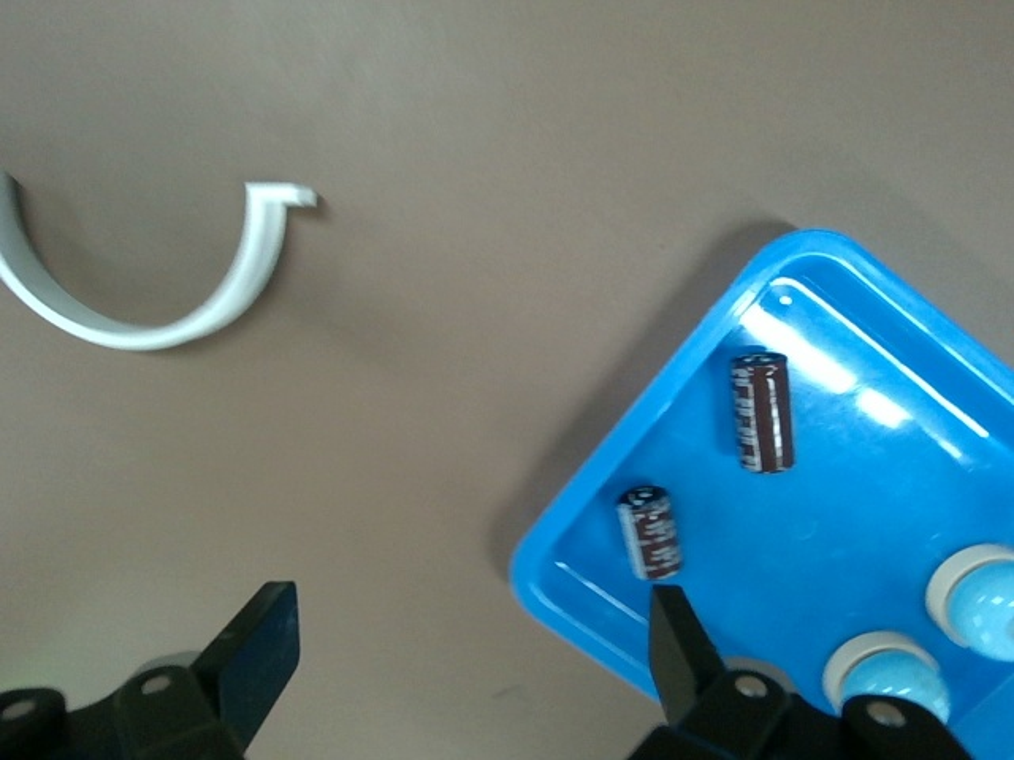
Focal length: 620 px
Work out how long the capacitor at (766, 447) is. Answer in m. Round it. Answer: 0.06 metres
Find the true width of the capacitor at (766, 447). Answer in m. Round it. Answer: 0.03 metres
